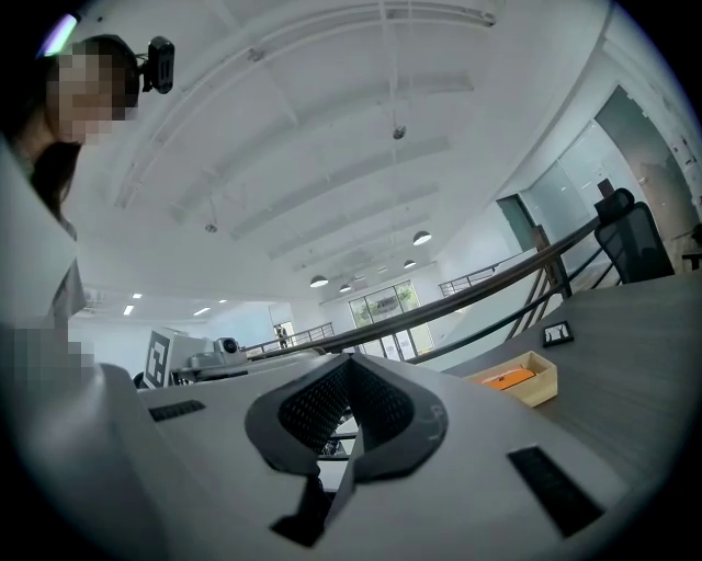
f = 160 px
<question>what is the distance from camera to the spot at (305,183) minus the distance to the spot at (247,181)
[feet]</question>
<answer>2.0 feet</answer>
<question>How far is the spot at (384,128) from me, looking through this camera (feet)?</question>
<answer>7.4 feet</answer>
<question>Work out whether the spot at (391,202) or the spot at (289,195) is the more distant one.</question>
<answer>The spot at (391,202)</answer>
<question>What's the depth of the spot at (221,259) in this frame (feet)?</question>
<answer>11.9 feet</answer>
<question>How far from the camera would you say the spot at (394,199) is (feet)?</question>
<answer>13.8 feet</answer>
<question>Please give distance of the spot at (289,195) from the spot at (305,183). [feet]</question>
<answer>1.5 feet</answer>
